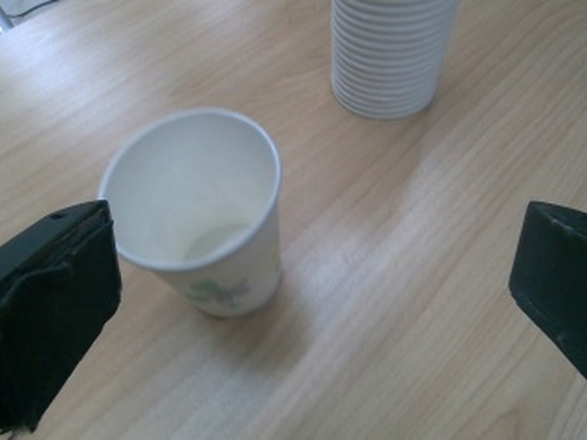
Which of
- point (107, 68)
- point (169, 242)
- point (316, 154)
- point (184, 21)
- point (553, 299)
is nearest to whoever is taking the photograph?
point (553, 299)

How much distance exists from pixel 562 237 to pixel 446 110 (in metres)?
0.21

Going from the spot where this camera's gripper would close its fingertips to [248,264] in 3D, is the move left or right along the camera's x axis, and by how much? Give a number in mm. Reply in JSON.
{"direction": "left", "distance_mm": 26}

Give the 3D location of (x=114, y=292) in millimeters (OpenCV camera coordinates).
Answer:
(-39, 16, 85)

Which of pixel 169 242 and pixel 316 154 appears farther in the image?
pixel 316 154

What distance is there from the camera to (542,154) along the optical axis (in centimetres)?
24.1

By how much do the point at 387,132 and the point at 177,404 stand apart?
199 mm

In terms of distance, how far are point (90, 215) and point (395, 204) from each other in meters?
0.18

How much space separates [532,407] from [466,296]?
5.4 cm

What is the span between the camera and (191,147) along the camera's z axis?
0.593 feet

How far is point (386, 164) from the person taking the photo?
24.7cm

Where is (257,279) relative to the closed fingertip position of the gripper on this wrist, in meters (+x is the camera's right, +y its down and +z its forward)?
(-0.024, 0.018, 0.059)

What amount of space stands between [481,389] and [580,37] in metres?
0.28

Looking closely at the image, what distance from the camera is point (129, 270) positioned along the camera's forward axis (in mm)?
222

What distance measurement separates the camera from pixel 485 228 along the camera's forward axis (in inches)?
8.56

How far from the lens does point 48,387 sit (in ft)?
0.21

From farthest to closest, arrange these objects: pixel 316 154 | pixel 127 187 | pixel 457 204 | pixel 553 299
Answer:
pixel 316 154 > pixel 457 204 > pixel 127 187 > pixel 553 299

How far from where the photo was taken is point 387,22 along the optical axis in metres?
0.21

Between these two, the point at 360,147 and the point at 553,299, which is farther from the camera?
the point at 360,147

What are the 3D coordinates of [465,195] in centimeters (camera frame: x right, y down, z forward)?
(9.9, -1.4, 23.0)

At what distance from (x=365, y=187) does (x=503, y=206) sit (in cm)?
7.7

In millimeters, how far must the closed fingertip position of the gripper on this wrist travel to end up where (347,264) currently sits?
104

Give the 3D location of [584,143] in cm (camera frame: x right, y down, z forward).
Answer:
(17.7, -4.6, 24.2)

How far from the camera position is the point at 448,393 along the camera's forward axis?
0.579 ft

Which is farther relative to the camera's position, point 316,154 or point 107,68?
point 107,68

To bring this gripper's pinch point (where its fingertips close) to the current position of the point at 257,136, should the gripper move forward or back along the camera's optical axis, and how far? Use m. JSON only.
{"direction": "forward", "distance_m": 0.054}

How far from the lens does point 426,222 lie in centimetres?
22.3
